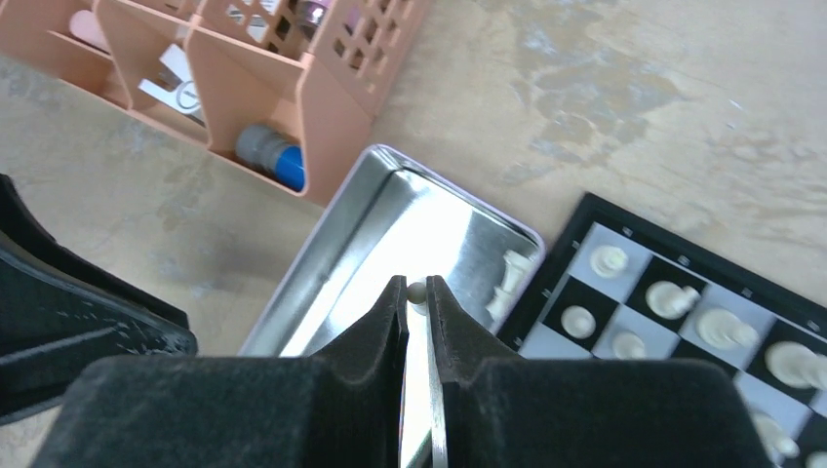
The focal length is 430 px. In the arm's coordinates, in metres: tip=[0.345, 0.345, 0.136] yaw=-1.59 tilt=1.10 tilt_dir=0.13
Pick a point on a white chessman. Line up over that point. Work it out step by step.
White chessman: at (797, 366)
Spot straight below the gripper: (473, 299)
Error right in the image ≈ 0.158 m
Error up in the image ≈ -0.034 m
Image right, in the arm's axes = (cos(yaw), sin(yaw)) = (cos(-1.59), sin(-1.59)) = (-0.019, -1.000)
Image up, in the arm's axes = (-sin(yaw), cos(yaw)) = (1.000, -0.019)
Move = error right * image right + error up * image up = 0.158 * (-0.019, -1.000) + (-0.034) * (1.000, -0.019) = (-0.037, -0.157) m
New position = tip + move = (0.345, 0.345) + (-0.037, -0.157) = (0.308, 0.188) m
Length of the move = sqrt((-0.037)^2 + (-0.157)^2) = 0.161 m
Already lined up (within 0.02 m)? 0.161 >= 0.02, so no
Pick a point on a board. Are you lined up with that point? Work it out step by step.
Board: at (788, 319)
Spot straight below the gripper: (473, 299)
Error right in the image ≈ 0.159 m
Error up in the image ≈ -0.012 m
Image right, in the arm's axes = (cos(yaw), sin(yaw)) = (cos(-1.59), sin(-1.59)) = (-0.019, -1.000)
Image up, in the arm's axes = (-sin(yaw), cos(yaw)) = (1.000, -0.019)
Move = error right * image right + error up * image up = 0.159 * (-0.019, -1.000) + (-0.012) * (1.000, -0.019) = (-0.015, -0.159) m
New position = tip + move = (0.345, 0.345) + (-0.015, -0.159) = (0.330, 0.186) m
Length of the move = sqrt((-0.015)^2 + (-0.159)^2) = 0.160 m
Lined up (within 0.02 m)? 0.160 >= 0.02, so no
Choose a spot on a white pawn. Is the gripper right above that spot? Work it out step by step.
White pawn: at (725, 331)
Spot straight below the gripper: (473, 299)
Error right in the image ≈ 0.129 m
Error up in the image ≈ -0.019 m
Image right, in the arm's axes = (cos(yaw), sin(yaw)) = (cos(-1.59), sin(-1.59)) = (-0.019, -1.000)
Image up, in the arm's axes = (-sin(yaw), cos(yaw)) = (1.000, -0.019)
Move = error right * image right + error up * image up = 0.129 * (-0.019, -1.000) + (-0.019) * (1.000, -0.019) = (-0.021, -0.129) m
New position = tip + move = (0.345, 0.345) + (-0.021, -0.129) = (0.324, 0.216) m
Length of the move = sqrt((-0.021)^2 + (-0.129)^2) = 0.131 m
Lined up (within 0.02 m)? 0.131 >= 0.02, so no
